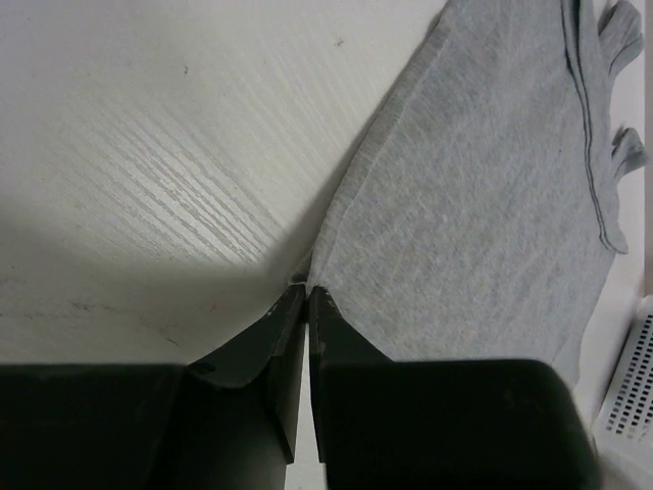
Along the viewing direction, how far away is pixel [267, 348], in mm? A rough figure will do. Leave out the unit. 86
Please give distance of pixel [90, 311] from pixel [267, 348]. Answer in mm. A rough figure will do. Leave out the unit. 57
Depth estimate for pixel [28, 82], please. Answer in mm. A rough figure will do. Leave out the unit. 91
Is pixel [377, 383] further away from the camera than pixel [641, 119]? no
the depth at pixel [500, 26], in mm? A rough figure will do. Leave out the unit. 214
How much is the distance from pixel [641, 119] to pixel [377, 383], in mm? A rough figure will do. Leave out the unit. 582
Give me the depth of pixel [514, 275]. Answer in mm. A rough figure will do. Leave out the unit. 290
